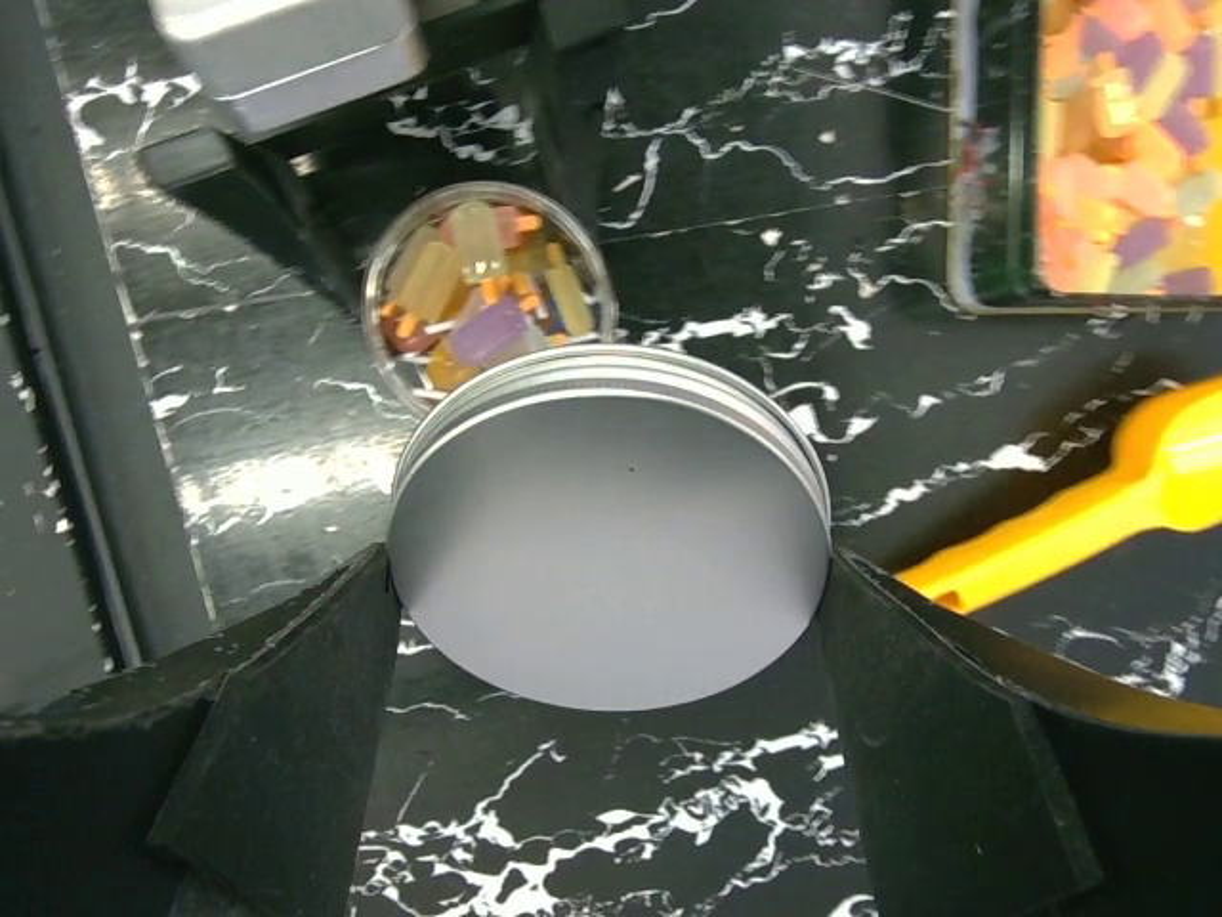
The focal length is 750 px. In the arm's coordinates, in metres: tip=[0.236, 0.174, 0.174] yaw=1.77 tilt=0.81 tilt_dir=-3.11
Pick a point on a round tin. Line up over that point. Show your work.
Round tin: at (608, 543)
Where the gripper would land: (609, 564)
Error right in the image ≈ -0.003 m
Error up in the image ≈ 0.008 m
Image right, in the arm's axes = (cos(yaw), sin(yaw)) = (cos(1.77), sin(1.77)) = (-0.198, 0.980)
Image up, in the arm's axes = (-sin(yaw), cos(yaw)) = (-0.980, -0.198)
Move = error right * image right + error up * image up = -0.003 * (-0.198, 0.980) + 0.008 * (-0.980, -0.198) = (-0.007, -0.005) m
Target = tip + move = (0.236, 0.174) + (-0.007, -0.005) = (0.229, 0.169) m
Distance to move = sqrt((-0.007)^2 + (-0.005)^2) = 0.009 m
Lined up before the move (within 0.02 m)? 0.009 < 0.02, so yes
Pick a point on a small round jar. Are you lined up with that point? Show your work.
Small round jar: at (440, 329)
Where the gripper would land: (609, 564)
Error right in the image ≈ -0.039 m
Error up in the image ≈ 0.059 m
Image right, in the arm's axes = (cos(yaw), sin(yaw)) = (cos(1.77), sin(1.77)) = (-0.198, 0.980)
Image up, in the arm's axes = (-sin(yaw), cos(yaw)) = (-0.980, -0.198)
Move = error right * image right + error up * image up = -0.039 * (-0.198, 0.980) + 0.059 * (-0.980, -0.198) = (-0.050, -0.050) m
Target = tip + move = (0.236, 0.174) + (-0.050, -0.050) = (0.186, 0.124) m
Distance to move = sqrt((-0.050)^2 + (-0.050)^2) = 0.071 m
Lined up (within 0.02 m)? 0.071 >= 0.02, so no
